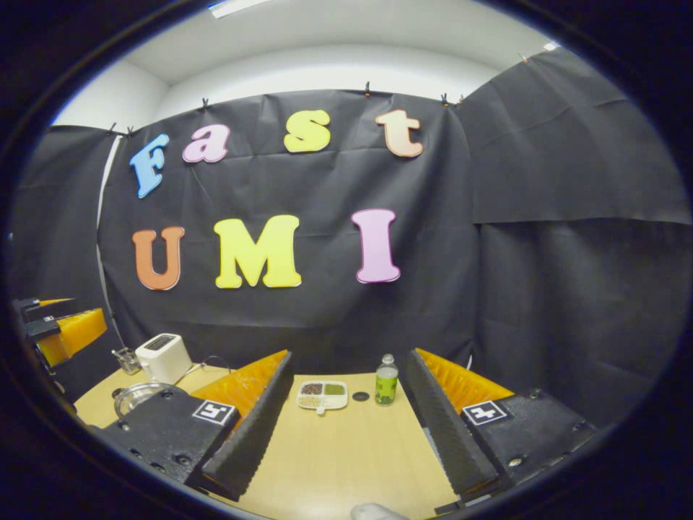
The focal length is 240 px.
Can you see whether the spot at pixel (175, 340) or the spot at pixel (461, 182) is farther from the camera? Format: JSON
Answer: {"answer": "spot at pixel (461, 182)"}
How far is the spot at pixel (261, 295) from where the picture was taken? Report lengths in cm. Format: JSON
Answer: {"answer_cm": 88.1}
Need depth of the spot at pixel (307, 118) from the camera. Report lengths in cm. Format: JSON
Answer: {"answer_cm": 92.2}
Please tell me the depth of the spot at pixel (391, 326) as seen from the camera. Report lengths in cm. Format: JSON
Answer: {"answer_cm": 90.0}
